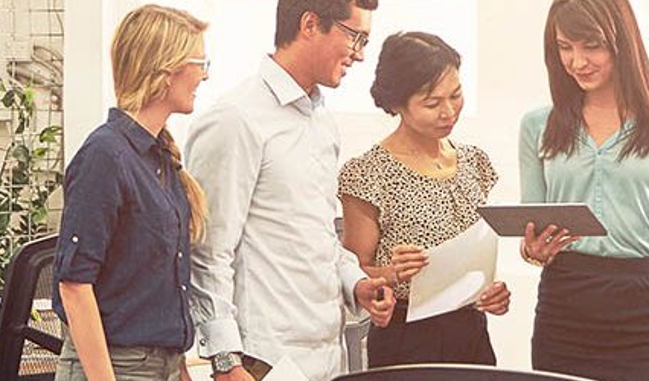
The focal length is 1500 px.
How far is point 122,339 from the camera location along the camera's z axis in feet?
9.14

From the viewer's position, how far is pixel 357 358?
4.01m

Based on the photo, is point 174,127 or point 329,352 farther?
point 174,127

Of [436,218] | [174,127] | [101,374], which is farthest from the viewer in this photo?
[174,127]

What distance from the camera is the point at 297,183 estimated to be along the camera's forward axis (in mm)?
2960

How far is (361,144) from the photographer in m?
5.58

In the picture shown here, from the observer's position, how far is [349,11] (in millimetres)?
3029

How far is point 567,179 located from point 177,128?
10.7 ft

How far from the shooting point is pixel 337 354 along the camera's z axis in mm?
3056

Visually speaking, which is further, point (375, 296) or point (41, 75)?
point (41, 75)

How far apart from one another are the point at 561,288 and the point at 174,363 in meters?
0.82

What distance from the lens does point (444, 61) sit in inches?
131

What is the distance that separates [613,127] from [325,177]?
2.03 feet

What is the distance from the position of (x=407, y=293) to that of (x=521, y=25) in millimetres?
2044

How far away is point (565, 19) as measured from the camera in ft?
10.2

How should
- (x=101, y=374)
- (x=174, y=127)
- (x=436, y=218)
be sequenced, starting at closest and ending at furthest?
(x=101, y=374) < (x=436, y=218) < (x=174, y=127)

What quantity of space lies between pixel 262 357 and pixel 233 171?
0.37 metres

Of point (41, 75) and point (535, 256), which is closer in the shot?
point (535, 256)

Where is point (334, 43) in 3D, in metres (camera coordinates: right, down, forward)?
(0.02, -0.30, 3.03)

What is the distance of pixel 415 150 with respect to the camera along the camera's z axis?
333 centimetres

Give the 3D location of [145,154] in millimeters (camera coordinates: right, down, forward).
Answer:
(-336, -67, 2847)

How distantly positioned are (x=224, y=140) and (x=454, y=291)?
61 centimetres

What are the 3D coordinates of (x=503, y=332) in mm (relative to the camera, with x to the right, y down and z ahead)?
(613, 488, 5095)
